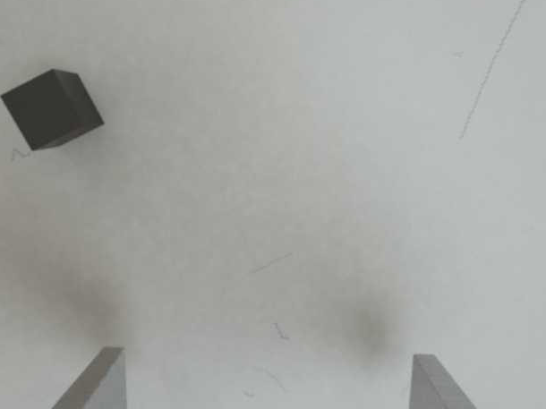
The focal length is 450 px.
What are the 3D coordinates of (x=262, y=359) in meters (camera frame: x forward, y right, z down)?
(0.159, -0.004, 0.055)

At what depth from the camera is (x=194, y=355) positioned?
15.8 cm

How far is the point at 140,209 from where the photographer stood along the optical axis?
0.147 m

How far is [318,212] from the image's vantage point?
0.487ft

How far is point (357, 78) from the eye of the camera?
14.0 centimetres

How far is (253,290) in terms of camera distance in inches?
6.04

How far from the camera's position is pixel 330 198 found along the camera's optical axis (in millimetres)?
147

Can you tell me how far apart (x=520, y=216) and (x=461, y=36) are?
2.45 inches

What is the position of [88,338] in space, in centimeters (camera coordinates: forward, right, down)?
(15.6, -6.5, 4.7)

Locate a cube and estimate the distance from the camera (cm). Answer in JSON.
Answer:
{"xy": [52, 109], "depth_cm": 12.3}

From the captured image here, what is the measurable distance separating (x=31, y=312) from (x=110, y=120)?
0.239ft

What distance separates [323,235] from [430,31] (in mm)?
72

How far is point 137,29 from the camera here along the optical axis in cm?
13.6

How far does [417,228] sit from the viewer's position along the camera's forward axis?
15.0 cm
